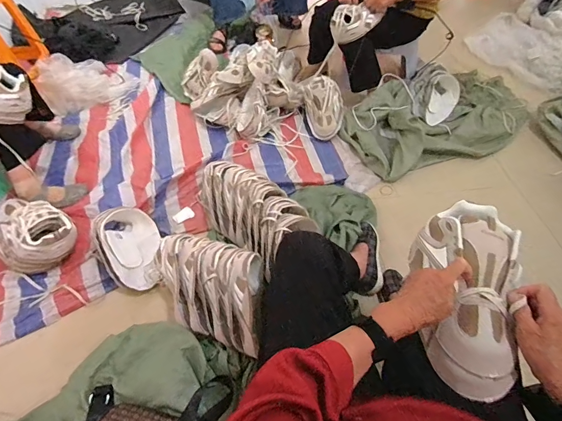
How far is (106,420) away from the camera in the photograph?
0.77 meters

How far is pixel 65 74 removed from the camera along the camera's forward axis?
158.7 cm

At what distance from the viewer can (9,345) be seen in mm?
950

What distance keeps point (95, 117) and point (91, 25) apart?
3.523 feet

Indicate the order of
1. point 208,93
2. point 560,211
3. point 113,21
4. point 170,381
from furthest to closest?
point 113,21 → point 208,93 → point 560,211 → point 170,381

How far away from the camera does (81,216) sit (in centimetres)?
120.5

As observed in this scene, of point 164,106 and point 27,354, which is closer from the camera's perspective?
point 27,354

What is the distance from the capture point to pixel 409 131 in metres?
1.35

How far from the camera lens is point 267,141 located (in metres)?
1.46

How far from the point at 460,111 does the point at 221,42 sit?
4.509 feet

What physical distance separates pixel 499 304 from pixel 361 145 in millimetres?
1000

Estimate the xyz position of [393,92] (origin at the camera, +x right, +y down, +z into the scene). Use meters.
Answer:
(0.521, -0.549, 1.577)

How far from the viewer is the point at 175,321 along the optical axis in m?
0.90

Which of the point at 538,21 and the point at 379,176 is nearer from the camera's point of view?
the point at 379,176

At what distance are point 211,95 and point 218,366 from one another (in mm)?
1153

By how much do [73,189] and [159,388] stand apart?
83.9 cm

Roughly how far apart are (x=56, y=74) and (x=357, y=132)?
139.8 cm

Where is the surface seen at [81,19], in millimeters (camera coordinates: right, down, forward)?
(-1337, -1281, 2278)

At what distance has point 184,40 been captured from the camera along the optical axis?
6.422 ft

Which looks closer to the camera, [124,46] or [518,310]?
[518,310]

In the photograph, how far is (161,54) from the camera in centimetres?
186.4

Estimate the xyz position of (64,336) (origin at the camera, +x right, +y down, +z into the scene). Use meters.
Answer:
(-0.615, 0.358, 0.969)

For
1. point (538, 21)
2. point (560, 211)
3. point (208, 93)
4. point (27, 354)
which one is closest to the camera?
point (27, 354)
